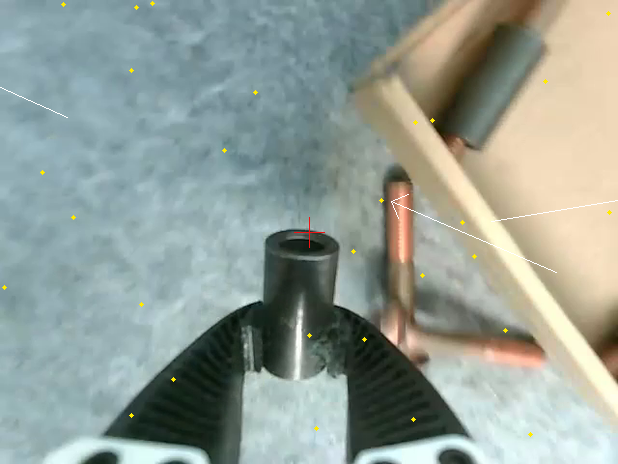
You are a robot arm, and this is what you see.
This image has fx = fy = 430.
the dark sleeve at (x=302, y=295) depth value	105 millimetres.
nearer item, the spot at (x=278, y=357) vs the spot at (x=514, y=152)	The spot at (x=278, y=357).
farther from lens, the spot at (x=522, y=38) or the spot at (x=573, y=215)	The spot at (x=573, y=215).
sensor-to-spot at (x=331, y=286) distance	110 millimetres.
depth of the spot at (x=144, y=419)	80 millimetres.
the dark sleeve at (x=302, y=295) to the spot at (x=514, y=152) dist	92 millimetres.
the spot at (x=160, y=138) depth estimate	144 millimetres.
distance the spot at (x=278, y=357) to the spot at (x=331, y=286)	23 millimetres.
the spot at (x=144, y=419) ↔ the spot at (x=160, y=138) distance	94 millimetres.
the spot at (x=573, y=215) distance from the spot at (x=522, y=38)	67 millimetres.
